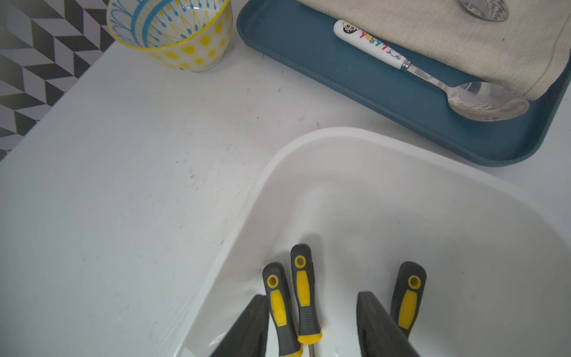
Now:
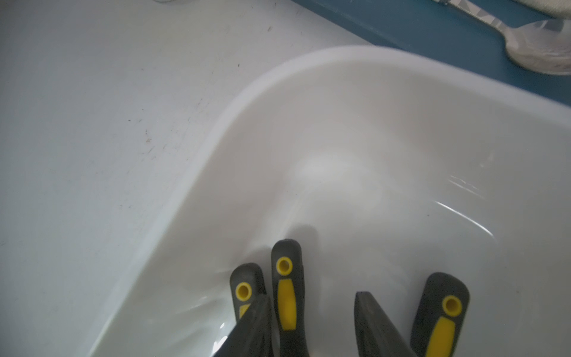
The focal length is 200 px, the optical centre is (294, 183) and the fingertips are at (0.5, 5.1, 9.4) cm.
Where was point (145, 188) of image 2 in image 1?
[191, 212]
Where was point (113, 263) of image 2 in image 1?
[170, 270]
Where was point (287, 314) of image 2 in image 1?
[303, 295]
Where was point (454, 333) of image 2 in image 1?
[416, 300]
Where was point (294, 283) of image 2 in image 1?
[307, 273]
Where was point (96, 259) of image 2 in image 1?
[156, 267]
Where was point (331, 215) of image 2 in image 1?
[331, 224]
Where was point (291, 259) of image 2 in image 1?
[305, 257]
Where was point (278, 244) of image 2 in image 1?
[295, 247]
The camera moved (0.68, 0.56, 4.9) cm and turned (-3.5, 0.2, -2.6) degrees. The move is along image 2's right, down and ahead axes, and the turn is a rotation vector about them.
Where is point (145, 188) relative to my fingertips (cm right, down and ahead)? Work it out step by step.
In image 1: (191, 212)
Lens distortion: small
With the camera's turn undone = (191, 212) rotated by (3.5, -0.2, 2.6) degrees = (190, 195)
Disparity in x = 190 - 145 = 45 px
Pixels from centre = 190 - 294 = -104 px
Depth = (focal length * move right - pixels from centre * move ahead) / disparity = (200 * 0.68 - (-104) * 4.9) / 45 = (136 - (-509.6)) / 45 = 645.6 / 45 = 14.3 cm
Right of the camera = (x - centre x) * depth / focal length = (145 - 294) * 14.3 / 200 = -10.7 cm
Down from the camera = (y - centre y) * depth / focal length = (188 - 183) * 14.3 / 200 = 0.4 cm
Offset = (right, down, depth) - fingertips = (-10.7, 0.4, 14.3) - (0.5, 5.1, 9.4) = (-11.2, -4.7, 4.9) cm
Between the fingers? no
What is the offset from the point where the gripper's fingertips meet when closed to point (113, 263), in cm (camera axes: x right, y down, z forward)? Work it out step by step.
In image 1: (170, 270)
Lens distortion: small
With the camera's turn undone = (170, 270) rotated by (3.5, -0.2, 2.6) degrees = (168, 250)
Disparity in x = 168 - 113 = 55 px
Pixels from centre = 168 - 294 = -126 px
Depth = (focal length * move right - pixels from centre * move ahead) / disparity = (200 * 0.68 - (-126) * 4.9) / 55 = (136 - (-617.4)) / 55 = 753.4 / 55 = 13.7 cm
Right of the camera: about -12.5 cm
Down from the camera: about 5.1 cm
Offset = (right, down, depth) - fingertips = (-12.5, 5.1, 13.7) - (0.5, 5.1, 9.4) = (-13.0, 0.0, 4.3) cm
Between the fingers? no
